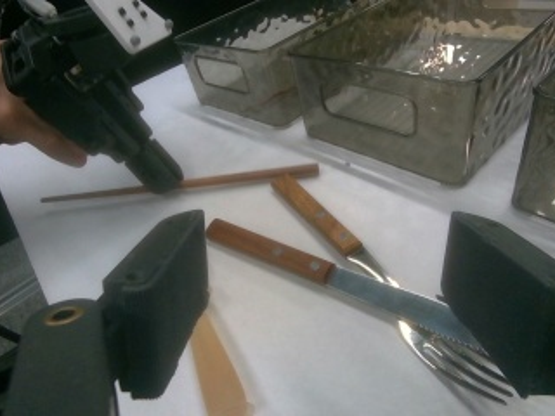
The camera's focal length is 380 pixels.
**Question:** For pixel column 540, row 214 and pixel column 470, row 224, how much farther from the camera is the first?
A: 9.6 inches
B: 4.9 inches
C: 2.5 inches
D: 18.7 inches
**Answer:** B

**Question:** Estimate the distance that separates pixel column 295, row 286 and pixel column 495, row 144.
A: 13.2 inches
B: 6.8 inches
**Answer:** B

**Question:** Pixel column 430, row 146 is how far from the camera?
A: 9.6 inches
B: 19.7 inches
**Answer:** A

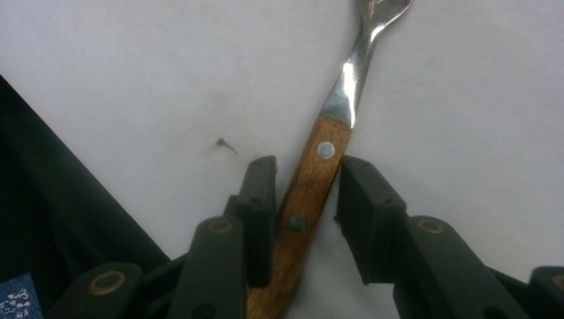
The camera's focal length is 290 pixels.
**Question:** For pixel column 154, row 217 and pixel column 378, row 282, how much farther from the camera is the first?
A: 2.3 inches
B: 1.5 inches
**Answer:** B

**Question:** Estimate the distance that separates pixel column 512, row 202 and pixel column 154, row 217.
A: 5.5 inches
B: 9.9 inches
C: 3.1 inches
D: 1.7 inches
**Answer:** A

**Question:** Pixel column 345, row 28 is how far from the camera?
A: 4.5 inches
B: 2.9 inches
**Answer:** A

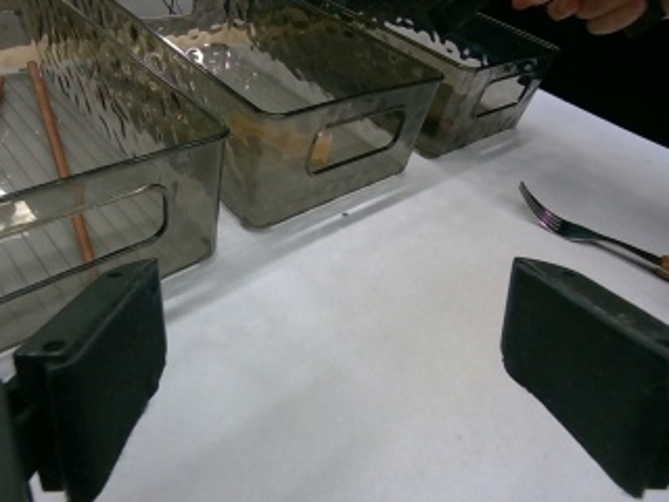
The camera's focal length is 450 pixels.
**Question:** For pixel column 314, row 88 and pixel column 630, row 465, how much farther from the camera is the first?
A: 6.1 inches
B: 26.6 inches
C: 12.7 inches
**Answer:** C

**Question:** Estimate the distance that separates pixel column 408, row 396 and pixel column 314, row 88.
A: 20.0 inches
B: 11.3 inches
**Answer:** B

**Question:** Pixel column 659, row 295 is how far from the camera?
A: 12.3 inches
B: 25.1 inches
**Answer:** A

